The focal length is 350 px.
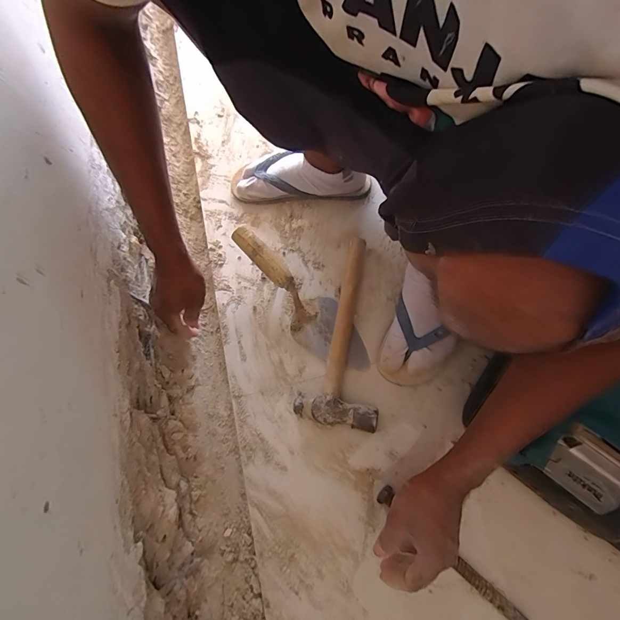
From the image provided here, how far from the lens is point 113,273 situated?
40.5 cm

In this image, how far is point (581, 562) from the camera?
450 millimetres

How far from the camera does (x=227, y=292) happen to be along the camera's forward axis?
612 millimetres

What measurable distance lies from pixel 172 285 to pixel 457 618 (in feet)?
1.800

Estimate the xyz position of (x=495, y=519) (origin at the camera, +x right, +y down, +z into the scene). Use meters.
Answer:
(0.246, 0.278, 0.469)

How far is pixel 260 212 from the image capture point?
674mm

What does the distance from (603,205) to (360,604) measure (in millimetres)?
514

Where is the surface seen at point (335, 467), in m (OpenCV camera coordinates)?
(0.036, 0.222, 0.498)

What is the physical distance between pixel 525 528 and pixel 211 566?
0.421 metres

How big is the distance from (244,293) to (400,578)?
444mm

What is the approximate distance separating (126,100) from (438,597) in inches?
26.36

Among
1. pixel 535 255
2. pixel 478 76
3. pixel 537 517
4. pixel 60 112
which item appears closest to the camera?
pixel 535 255

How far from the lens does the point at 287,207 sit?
0.670 metres

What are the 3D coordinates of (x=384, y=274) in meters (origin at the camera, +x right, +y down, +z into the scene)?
(0.129, -0.062, 0.610)

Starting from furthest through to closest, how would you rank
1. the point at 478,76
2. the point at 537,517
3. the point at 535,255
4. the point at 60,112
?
the point at 537,517 → the point at 60,112 → the point at 478,76 → the point at 535,255

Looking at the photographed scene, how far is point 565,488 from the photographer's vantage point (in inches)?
15.91

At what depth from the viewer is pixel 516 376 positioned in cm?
38.4

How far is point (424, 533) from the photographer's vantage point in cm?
36.2

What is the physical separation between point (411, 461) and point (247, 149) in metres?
0.654

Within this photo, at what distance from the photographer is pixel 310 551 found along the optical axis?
46.3 centimetres

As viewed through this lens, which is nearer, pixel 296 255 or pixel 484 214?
pixel 484 214

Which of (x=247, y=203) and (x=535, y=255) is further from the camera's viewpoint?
(x=247, y=203)

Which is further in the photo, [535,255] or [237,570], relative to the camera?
[237,570]
